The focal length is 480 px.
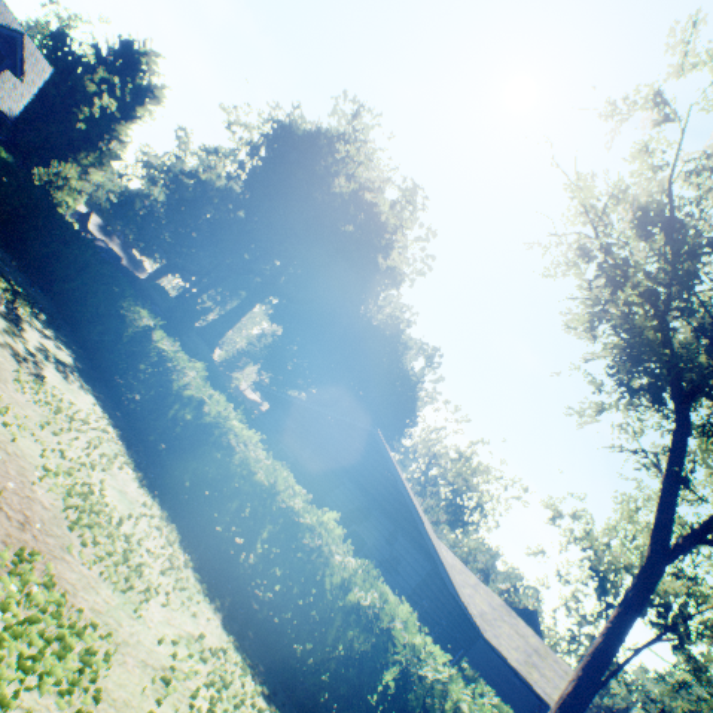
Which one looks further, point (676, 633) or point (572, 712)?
point (676, 633)

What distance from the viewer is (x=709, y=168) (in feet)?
45.6

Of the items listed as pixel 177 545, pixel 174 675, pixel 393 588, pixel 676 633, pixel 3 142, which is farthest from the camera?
pixel 3 142

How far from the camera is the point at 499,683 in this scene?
49.1 m

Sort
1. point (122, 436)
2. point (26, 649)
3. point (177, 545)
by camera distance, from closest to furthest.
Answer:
point (26, 649) → point (177, 545) → point (122, 436)

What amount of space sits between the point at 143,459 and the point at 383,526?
9.08 meters

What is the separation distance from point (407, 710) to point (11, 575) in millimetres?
6648

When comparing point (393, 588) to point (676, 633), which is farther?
point (676, 633)

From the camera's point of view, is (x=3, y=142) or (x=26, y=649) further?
(x=3, y=142)

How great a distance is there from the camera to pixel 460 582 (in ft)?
87.3

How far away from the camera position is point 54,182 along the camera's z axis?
3683cm

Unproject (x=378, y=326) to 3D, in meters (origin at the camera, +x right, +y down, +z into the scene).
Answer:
(2.62, -3.43, 55.01)

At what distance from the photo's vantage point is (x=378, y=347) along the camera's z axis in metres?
53.4

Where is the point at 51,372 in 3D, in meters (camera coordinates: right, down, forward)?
(-7.00, 0.38, 11.11)

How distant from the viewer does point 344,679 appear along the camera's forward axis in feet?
28.5

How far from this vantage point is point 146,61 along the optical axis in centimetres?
6007

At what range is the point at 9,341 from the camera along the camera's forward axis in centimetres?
1038

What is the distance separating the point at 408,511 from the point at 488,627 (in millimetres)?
10988

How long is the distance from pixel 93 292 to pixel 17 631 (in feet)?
53.1

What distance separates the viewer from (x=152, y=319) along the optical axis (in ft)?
55.9

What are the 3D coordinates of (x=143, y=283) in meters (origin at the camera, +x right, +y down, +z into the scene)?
(-16.95, -5.81, 38.41)

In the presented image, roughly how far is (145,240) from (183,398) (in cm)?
6887

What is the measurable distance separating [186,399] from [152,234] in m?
68.5
